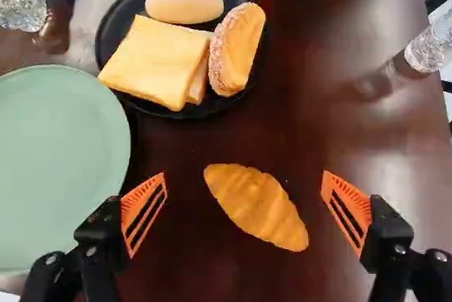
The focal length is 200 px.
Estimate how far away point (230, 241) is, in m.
0.240
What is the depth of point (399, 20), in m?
0.349
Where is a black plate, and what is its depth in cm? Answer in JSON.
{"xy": [115, 26], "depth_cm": 30.2}
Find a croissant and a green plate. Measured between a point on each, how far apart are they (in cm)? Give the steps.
Croissant: at (250, 196), depth: about 21.4 cm
Green plate: at (50, 136), depth: about 25.6 cm
Offset in the image plane: about 27.0 cm
Depth offset = 25.6 - 21.4 = 4.2 cm
Total distance = sqrt(offset in the image plane^2 + depth offset^2) = sqrt(27.0^2 + 4.2^2) = 27.3 cm
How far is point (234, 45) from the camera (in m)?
0.247
